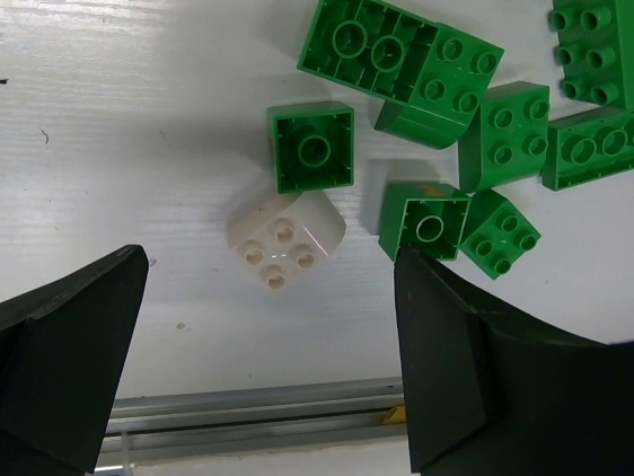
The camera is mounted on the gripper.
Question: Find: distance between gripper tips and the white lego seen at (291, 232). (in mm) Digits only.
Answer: 42

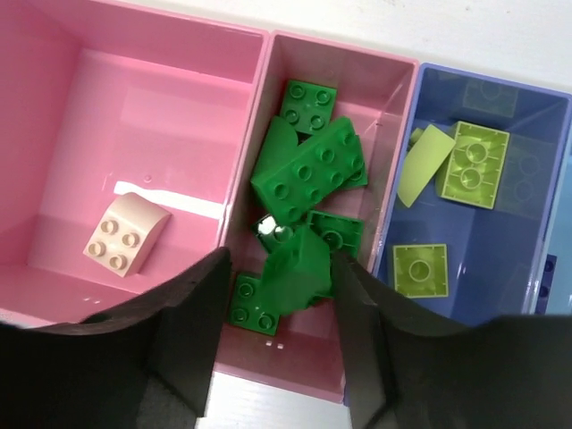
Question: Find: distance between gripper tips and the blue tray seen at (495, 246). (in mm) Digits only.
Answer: 130

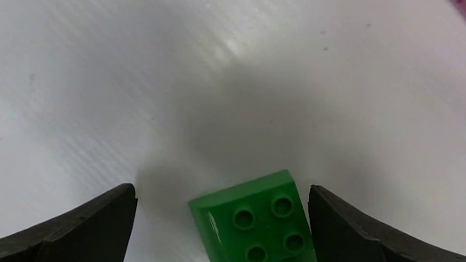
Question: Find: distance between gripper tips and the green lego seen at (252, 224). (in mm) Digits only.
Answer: 22

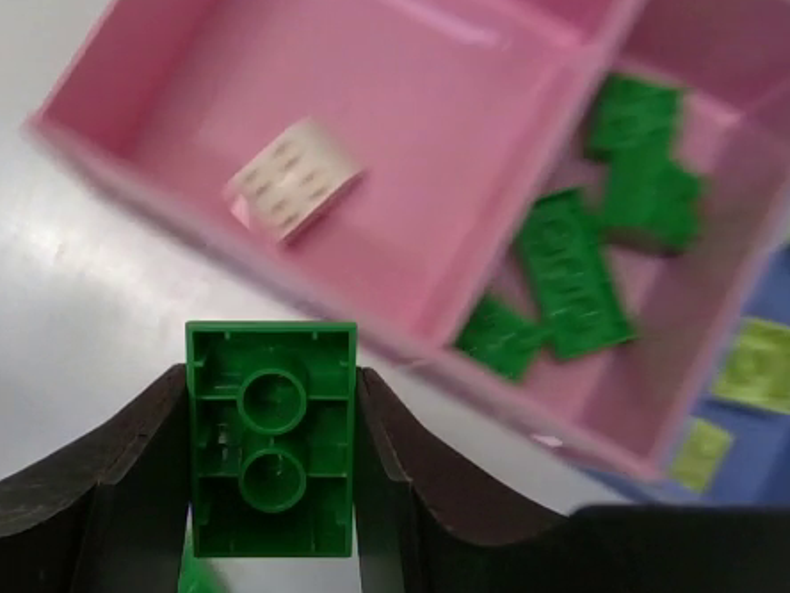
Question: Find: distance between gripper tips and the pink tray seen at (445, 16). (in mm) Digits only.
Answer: 216

